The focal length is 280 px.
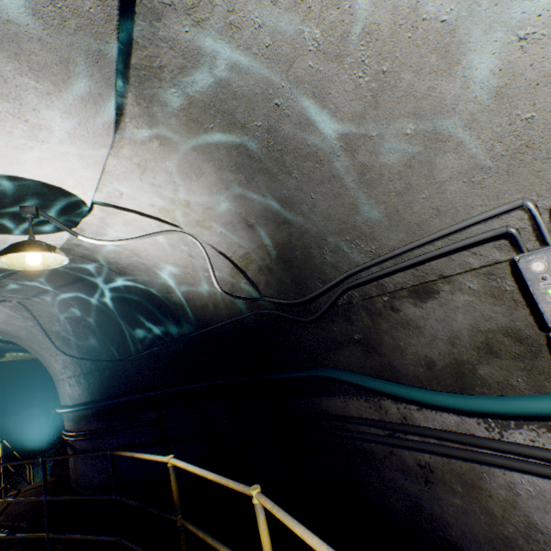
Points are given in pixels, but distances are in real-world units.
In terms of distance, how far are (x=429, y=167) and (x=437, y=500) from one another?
8.38 feet

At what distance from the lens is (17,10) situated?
1178mm

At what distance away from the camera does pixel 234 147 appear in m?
2.10

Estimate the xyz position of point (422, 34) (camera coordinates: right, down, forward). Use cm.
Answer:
(66, -108, 124)

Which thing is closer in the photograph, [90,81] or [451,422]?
[90,81]

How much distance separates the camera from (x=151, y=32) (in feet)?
4.75

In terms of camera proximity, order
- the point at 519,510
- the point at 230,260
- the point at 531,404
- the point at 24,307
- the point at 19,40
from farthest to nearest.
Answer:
the point at 24,307, the point at 230,260, the point at 519,510, the point at 531,404, the point at 19,40

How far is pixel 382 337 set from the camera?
7.93 ft

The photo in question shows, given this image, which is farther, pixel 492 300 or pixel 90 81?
pixel 492 300

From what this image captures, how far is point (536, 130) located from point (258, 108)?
57.6 inches

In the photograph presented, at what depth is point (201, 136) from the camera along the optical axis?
2.06 meters

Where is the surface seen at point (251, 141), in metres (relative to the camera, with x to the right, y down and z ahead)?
(-0.17, -0.98, 2.01)

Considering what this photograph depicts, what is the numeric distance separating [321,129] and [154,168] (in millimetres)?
1480

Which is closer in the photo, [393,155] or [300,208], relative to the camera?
[393,155]

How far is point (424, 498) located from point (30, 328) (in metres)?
6.61

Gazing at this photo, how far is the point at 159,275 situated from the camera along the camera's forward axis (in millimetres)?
3953

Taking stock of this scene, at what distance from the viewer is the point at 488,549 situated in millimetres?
1945

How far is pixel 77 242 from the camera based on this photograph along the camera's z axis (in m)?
3.46

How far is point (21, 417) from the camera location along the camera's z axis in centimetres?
1282

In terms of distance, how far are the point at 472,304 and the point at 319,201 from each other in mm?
1278

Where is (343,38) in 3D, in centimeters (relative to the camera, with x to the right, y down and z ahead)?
(33, -117, 136)

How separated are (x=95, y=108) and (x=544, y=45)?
227 cm

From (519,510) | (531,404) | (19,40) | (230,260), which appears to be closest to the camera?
(19,40)
